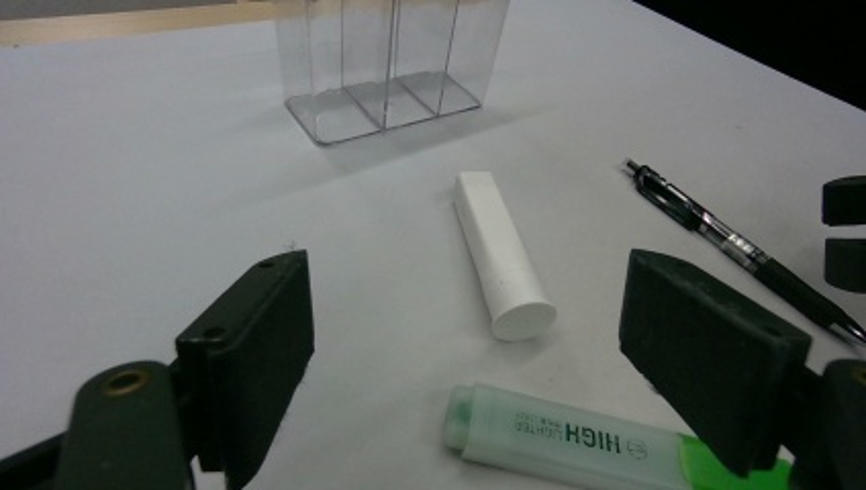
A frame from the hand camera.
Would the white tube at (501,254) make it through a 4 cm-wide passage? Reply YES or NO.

YES.

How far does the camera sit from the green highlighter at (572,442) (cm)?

~14.6 cm.

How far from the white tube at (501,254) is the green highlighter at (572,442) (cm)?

~7.7 cm.

